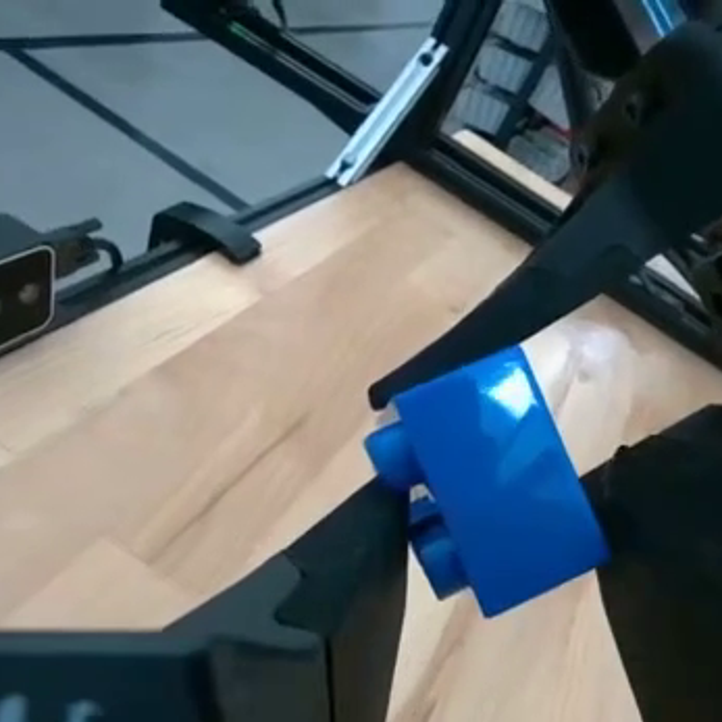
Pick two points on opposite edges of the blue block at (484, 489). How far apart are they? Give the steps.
Actual size ≈ 3.1 cm
Edge pixels: (436, 380), (531, 595)
Size in the image = √((531 − 436)² + (595 − 380)²) = 235 px
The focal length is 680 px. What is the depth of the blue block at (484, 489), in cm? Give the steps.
Depth = focal length × actual size ÷ size in the image = 680 × 3.1 ÷ 235 = 9.0 cm
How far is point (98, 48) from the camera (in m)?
2.388
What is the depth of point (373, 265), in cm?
46.6
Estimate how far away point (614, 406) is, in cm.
46.5
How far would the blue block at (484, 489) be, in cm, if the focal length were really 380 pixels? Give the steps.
Depth = focal length × actual size ÷ size in the image = 380 × 3.1 ÷ 235 = 5.0 cm
